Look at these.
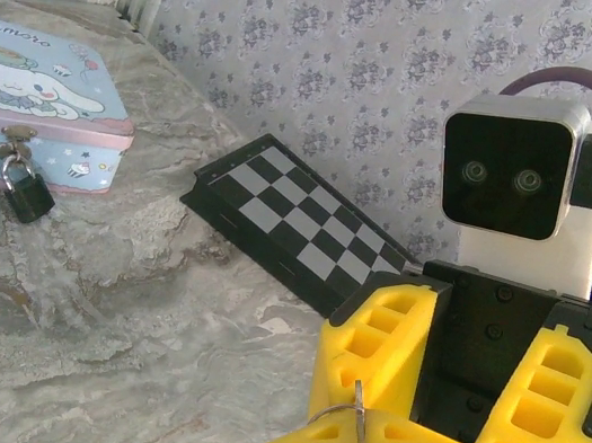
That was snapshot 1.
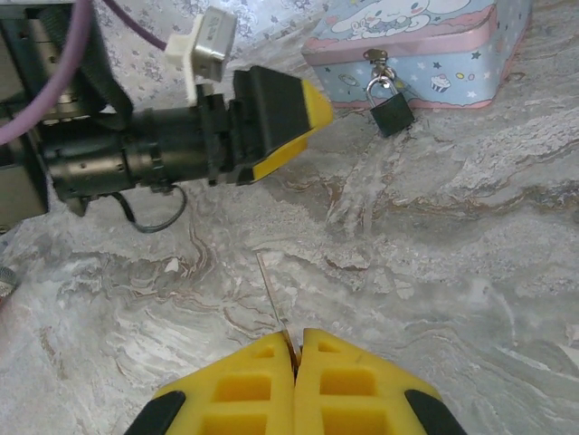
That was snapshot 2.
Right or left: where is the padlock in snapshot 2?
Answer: Right.
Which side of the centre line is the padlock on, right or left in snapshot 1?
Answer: Left.
